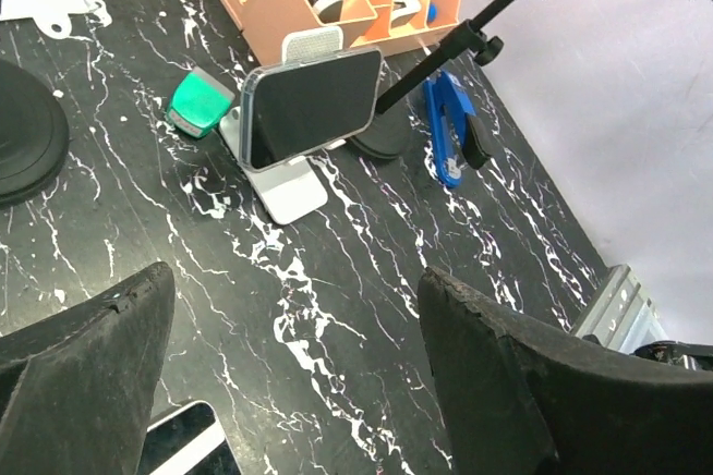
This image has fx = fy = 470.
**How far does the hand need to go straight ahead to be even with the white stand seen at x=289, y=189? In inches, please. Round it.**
8 inches

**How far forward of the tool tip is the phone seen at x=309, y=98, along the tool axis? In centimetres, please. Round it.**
21 centimetres

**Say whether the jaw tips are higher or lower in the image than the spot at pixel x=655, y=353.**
higher

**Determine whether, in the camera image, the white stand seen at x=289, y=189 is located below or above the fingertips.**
above

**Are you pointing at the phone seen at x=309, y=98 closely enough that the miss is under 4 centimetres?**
no

